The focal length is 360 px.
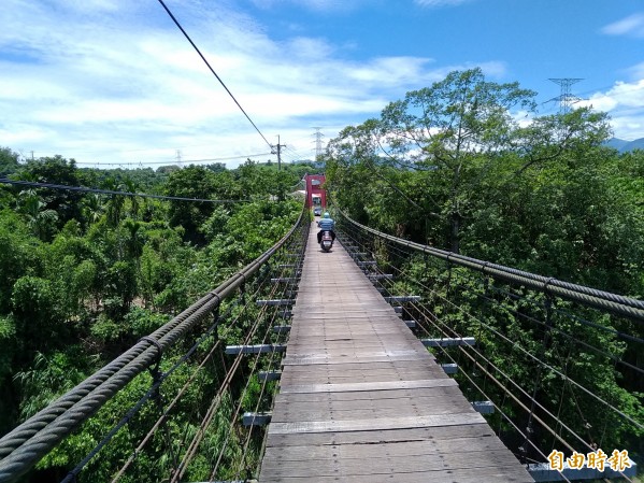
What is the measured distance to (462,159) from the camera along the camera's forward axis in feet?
42.2

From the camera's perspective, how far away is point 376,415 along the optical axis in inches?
81.8

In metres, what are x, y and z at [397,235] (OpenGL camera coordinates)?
(3.28, 0.28, -15.71)

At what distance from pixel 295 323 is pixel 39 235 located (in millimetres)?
18339

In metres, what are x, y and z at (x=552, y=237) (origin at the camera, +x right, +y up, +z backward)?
(6.67, 0.13, -10.46)

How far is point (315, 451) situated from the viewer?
1.81 m

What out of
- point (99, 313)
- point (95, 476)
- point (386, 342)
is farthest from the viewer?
point (99, 313)

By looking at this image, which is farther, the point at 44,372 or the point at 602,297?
the point at 44,372

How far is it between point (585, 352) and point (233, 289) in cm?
874

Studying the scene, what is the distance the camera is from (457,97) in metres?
12.1

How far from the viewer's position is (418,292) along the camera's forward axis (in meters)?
10.4

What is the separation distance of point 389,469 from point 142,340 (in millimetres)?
1246

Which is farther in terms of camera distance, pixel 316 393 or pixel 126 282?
pixel 126 282

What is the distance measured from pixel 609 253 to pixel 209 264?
12.7 metres

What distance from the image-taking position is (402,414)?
6.85ft

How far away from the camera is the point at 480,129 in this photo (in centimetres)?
1196

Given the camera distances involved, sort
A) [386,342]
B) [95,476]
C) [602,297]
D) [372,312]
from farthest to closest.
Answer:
[95,476], [372,312], [386,342], [602,297]

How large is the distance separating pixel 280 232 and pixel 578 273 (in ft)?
30.9

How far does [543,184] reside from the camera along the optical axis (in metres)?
11.4

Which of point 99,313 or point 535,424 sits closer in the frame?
point 535,424

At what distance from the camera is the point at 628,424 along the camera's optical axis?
7.70 metres

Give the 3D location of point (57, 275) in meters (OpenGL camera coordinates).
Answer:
(-9.09, -1.18, -12.39)

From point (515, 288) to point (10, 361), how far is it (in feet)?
48.8
